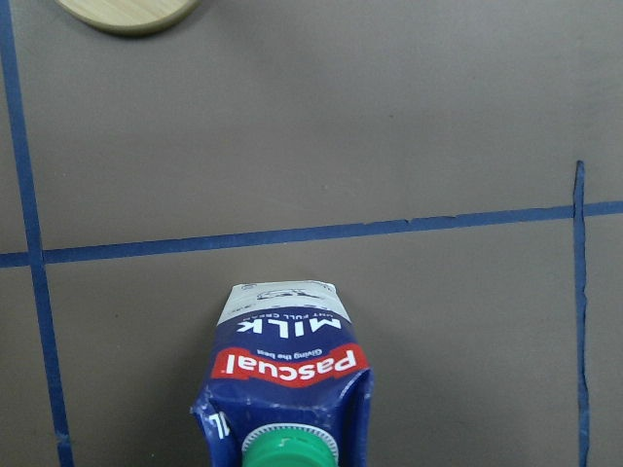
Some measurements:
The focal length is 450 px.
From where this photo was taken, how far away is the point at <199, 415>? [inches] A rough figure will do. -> 6 in
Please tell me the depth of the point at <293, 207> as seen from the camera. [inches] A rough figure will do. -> 13 in
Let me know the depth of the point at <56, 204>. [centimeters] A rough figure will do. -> 31 cm
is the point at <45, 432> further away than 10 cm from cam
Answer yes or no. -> yes
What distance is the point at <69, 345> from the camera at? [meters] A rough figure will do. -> 0.32 m
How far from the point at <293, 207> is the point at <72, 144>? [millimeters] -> 158 mm
